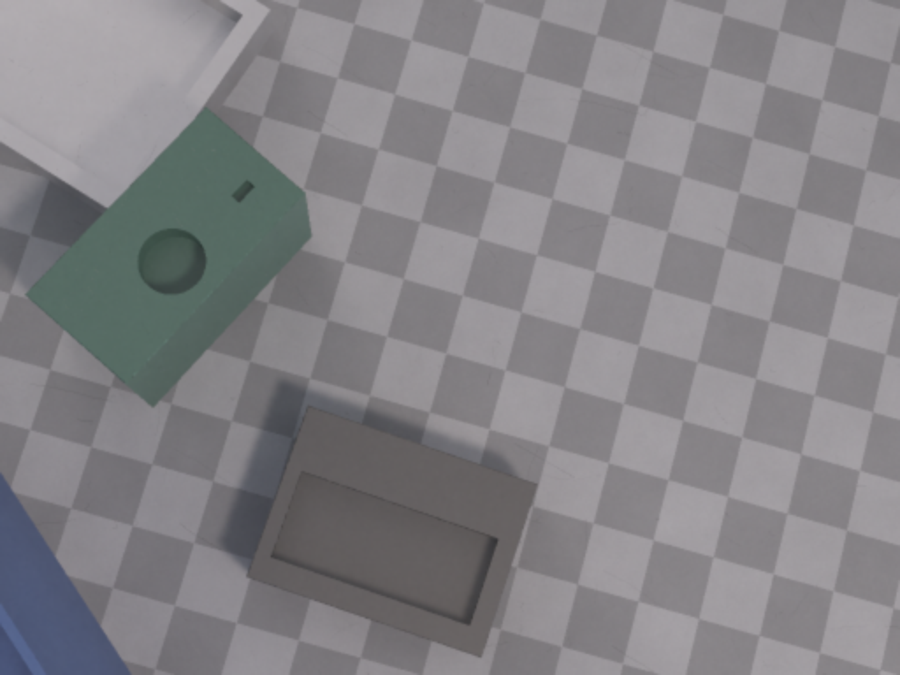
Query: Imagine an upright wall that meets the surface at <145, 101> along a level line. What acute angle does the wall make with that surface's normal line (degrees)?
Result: about 0°
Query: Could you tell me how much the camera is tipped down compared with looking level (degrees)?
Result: about 79°
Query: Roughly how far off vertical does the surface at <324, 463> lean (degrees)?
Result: about 90°
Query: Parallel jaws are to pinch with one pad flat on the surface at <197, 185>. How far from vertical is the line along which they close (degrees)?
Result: about 0°
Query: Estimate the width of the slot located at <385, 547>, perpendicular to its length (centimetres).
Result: about 3 centimeters
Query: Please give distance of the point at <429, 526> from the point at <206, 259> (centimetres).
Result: about 13 centimeters
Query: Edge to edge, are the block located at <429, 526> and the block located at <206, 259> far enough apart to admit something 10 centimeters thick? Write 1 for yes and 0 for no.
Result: 0
